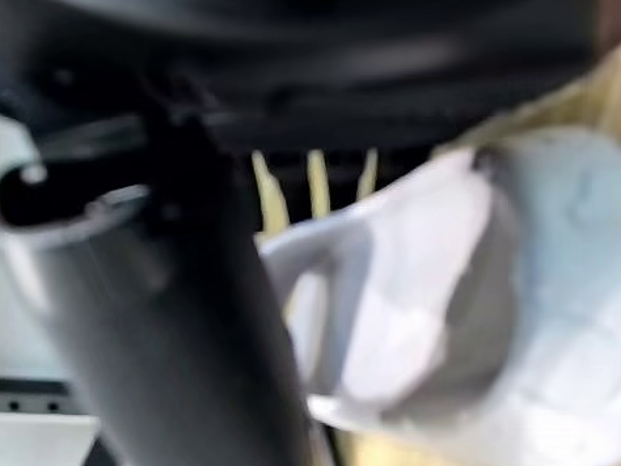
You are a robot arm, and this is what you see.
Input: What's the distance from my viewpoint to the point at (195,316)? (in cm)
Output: 6.3
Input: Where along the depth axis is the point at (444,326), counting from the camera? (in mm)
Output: 124
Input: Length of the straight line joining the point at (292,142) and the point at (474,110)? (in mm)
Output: 30
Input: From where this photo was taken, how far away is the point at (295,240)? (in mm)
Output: 143
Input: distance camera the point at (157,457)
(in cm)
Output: 7.4
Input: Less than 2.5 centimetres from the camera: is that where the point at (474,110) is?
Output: no
